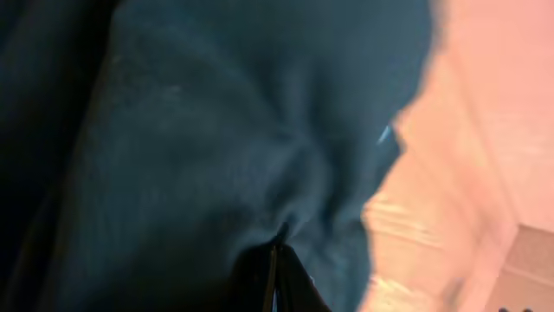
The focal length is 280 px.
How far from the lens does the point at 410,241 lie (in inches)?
20.87

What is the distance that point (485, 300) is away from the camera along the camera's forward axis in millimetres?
979

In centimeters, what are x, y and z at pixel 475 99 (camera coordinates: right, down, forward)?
(37.9, -11.0, 53.5)

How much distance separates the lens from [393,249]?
49.8 centimetres

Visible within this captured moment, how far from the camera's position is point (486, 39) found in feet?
1.315

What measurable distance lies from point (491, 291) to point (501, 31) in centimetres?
102.3

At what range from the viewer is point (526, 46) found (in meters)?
0.380

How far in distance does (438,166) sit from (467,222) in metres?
0.276

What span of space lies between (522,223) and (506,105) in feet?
2.634

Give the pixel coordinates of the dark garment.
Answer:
(216, 130)

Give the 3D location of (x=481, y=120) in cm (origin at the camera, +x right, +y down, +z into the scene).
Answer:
(42.8, -7.7, 58.6)

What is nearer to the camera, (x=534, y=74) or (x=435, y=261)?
(x=534, y=74)

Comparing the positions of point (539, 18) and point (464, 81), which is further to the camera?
point (464, 81)

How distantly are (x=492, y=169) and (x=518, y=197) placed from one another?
251 mm

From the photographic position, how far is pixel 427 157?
492mm

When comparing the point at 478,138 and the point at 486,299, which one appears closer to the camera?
the point at 478,138

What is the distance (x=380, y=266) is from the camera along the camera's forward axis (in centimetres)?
48.5

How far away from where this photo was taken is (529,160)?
635 millimetres
